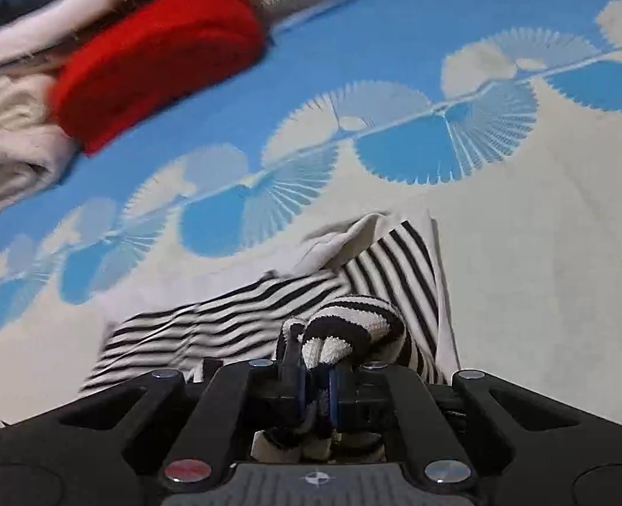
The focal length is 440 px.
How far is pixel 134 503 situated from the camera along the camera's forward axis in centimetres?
4.8

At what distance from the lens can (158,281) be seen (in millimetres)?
659

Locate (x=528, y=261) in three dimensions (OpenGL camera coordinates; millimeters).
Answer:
(231, -10, -428)

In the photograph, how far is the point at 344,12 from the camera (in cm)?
100.8

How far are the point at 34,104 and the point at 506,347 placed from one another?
123.2 cm

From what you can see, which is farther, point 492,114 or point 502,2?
point 502,2

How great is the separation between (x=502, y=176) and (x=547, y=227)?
99 mm

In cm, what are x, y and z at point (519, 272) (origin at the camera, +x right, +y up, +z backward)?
(22.0, -2.2, -42.6)

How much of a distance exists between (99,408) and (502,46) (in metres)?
0.815

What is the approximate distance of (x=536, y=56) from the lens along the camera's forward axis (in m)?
0.616

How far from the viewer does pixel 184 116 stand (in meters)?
0.989

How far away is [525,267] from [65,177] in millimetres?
1171

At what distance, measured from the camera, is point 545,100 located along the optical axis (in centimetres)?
55.2

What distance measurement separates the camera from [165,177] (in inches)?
33.28

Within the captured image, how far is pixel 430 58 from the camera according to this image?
0.730 metres

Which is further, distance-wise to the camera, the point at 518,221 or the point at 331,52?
the point at 331,52

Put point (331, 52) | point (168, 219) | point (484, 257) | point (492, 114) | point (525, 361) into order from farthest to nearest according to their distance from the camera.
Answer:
point (331, 52) > point (168, 219) > point (492, 114) > point (484, 257) > point (525, 361)
